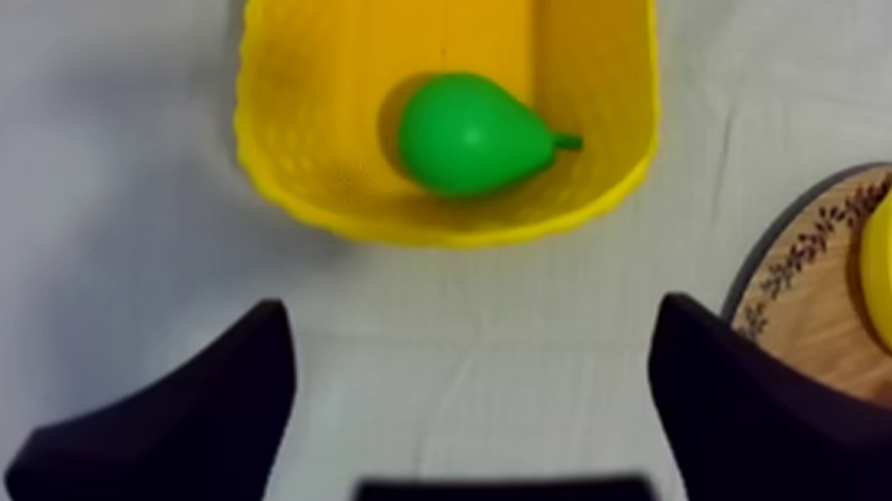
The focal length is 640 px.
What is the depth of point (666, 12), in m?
0.41
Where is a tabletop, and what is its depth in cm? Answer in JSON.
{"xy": [107, 269], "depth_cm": 37.1}
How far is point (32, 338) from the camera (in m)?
0.37
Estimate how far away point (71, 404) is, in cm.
36.6
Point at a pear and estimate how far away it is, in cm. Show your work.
Location: (474, 134)
Opposite edges: (405, 101), (526, 178)
Span in pixels = √((526 - 405)² + (178 - 101)²) = 143 px
True span ≈ 7.7 cm
Depth = focal length · true span / span in pixels = 640 · 7.7 / 143 = 34.5 cm
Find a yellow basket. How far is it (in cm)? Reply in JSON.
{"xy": [266, 88], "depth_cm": 28.3}
